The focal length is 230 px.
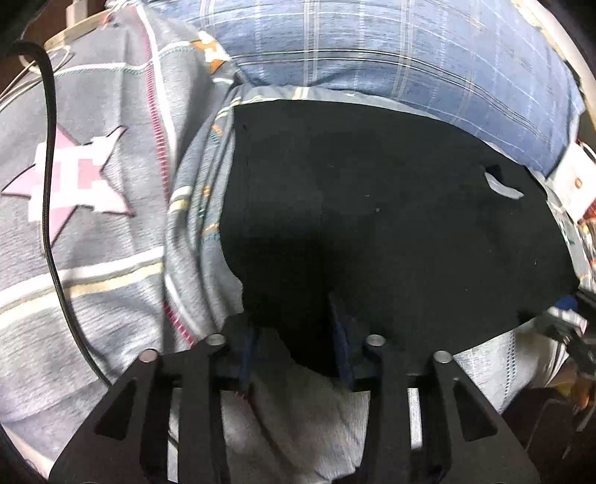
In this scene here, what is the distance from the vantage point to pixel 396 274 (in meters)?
0.14

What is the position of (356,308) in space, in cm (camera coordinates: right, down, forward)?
(3.6, 3.7, 12.5)

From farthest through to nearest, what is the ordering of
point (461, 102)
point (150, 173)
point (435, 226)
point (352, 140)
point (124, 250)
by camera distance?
point (461, 102), point (352, 140), point (435, 226), point (150, 173), point (124, 250)

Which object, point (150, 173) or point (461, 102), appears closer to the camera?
point (150, 173)

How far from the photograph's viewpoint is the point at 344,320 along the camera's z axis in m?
0.09

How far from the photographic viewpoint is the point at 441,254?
144 mm

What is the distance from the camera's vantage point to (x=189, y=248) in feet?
0.43

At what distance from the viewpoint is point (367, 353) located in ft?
0.24

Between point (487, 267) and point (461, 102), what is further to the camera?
point (461, 102)

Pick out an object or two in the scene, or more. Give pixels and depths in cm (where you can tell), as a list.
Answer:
- black cable (48, 185)
- grey patterned bed sheet (111, 242): 10.3 cm

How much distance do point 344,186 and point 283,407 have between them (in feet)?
0.49

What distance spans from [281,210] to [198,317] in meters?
0.08

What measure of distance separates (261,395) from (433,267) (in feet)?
0.45

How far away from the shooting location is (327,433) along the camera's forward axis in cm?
9.9

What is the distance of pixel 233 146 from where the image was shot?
0.19 metres

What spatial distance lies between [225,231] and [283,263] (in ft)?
0.15

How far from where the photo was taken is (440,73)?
26.1 cm

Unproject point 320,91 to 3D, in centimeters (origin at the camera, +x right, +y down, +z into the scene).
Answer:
(3.9, -23.6, 29.5)
